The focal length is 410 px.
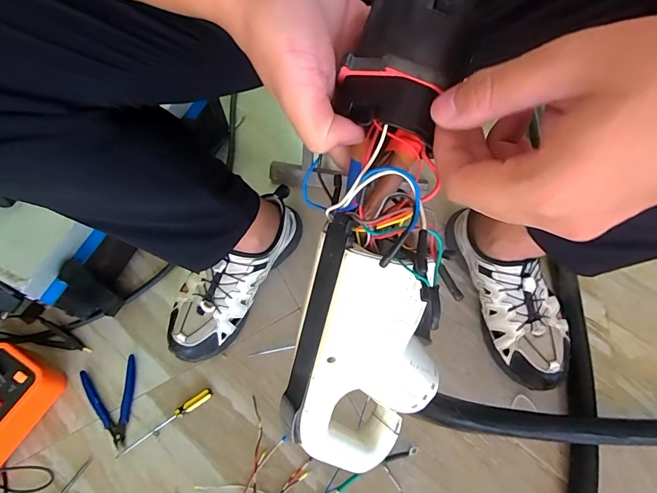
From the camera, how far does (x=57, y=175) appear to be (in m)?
0.293

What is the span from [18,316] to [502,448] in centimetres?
74.4

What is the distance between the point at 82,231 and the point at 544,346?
633mm

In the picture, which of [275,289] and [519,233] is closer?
[519,233]

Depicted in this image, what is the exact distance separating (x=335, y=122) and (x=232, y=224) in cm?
29.0

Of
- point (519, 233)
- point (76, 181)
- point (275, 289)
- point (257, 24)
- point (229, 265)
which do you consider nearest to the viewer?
point (257, 24)

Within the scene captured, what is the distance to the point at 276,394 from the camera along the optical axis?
1.890ft

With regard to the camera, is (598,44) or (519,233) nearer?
(598,44)

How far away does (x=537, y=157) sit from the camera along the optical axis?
0.163 meters

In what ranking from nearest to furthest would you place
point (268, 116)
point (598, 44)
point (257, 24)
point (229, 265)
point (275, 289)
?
1. point (598, 44)
2. point (257, 24)
3. point (229, 265)
4. point (275, 289)
5. point (268, 116)

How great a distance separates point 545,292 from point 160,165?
522 mm

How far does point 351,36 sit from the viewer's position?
250 mm

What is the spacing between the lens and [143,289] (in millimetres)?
643

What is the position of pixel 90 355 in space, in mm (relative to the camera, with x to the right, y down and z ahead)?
(-362, 165, 604)

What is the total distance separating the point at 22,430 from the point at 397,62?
0.669m

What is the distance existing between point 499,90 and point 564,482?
55.8cm

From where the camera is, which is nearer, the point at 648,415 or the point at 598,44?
the point at 598,44

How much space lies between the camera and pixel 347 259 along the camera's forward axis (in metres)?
0.232

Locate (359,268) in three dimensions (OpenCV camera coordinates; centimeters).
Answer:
(1.7, 1.2, 23.4)

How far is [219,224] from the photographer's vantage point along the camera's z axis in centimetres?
46.1

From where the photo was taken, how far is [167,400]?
581 mm

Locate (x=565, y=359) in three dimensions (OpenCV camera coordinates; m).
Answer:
(0.316, 0.151, 0.560)

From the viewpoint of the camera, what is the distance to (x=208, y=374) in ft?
1.953
